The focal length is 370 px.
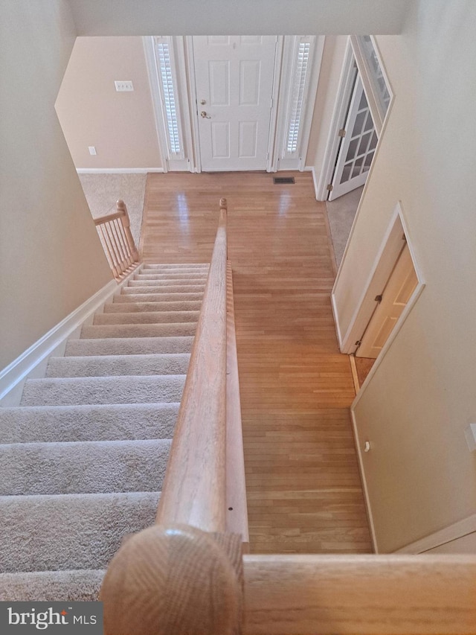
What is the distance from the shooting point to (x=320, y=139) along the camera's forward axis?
484 centimetres

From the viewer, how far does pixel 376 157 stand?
2582 millimetres

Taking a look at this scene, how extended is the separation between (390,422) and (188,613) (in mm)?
2197

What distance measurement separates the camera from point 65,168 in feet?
7.21

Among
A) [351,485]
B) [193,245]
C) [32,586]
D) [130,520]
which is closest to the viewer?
[32,586]

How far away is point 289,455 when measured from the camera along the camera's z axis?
2.86 metres

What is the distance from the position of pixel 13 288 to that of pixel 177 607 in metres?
1.78

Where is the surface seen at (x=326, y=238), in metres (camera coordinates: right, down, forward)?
(1.11, -0.98, 4.58)

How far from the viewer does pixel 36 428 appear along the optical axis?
147 centimetres

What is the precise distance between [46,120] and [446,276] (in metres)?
2.13

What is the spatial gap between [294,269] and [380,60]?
216 centimetres

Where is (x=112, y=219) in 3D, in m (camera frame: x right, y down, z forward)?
(-1.12, -0.87, 3.27)

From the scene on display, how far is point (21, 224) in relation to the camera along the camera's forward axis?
176 centimetres

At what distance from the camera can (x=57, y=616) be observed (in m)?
0.53

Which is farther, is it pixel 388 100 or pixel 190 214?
pixel 190 214

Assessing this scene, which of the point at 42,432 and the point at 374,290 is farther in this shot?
the point at 374,290

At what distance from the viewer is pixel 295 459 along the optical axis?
2840 mm

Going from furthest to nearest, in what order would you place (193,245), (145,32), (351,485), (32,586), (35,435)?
(193,245), (351,485), (145,32), (35,435), (32,586)

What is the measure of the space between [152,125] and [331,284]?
3.11 m

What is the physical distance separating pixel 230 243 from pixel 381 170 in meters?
2.34

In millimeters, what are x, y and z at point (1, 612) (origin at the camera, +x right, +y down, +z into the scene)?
(-346, 432, 539)

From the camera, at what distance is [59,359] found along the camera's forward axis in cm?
205

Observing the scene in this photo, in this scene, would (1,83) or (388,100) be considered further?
(388,100)
